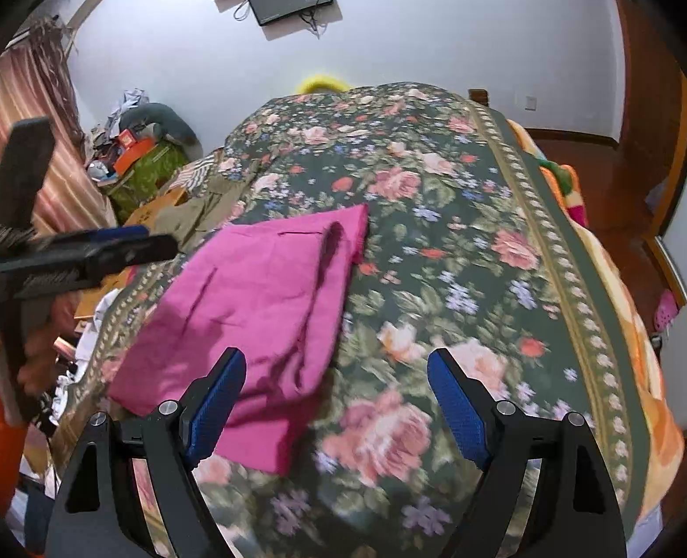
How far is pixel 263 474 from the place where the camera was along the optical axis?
124 mm

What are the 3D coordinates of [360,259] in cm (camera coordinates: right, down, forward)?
(1.6, -1.9, 26.1)

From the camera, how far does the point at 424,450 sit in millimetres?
132

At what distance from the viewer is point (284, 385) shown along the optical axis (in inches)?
6.41

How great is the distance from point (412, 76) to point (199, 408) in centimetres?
163.2

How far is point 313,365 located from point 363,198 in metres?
0.212

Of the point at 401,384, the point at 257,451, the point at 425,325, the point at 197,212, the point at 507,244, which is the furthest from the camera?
the point at 197,212

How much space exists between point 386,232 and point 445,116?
12.48 inches

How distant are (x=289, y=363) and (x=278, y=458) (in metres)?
0.065

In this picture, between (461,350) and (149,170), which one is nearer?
(461,350)

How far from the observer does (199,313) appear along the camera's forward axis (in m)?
0.213

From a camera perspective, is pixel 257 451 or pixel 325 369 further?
pixel 325 369

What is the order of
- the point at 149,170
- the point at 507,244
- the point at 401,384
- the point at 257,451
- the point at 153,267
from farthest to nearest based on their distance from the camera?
1. the point at 149,170
2. the point at 153,267
3. the point at 507,244
4. the point at 401,384
5. the point at 257,451

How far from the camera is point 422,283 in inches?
8.72

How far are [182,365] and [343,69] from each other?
61.07 inches

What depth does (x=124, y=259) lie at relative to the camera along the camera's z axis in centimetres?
11.9

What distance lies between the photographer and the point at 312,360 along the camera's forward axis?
0.600 ft

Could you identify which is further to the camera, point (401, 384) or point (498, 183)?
point (498, 183)

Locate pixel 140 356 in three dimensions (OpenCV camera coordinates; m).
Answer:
(-0.167, 0.064, 0.171)

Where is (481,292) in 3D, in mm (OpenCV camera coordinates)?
(115, 10, 205)

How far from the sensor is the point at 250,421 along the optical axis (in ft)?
0.484

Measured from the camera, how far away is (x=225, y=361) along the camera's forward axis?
0.318 ft

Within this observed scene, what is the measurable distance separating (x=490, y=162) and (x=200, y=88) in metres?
1.701
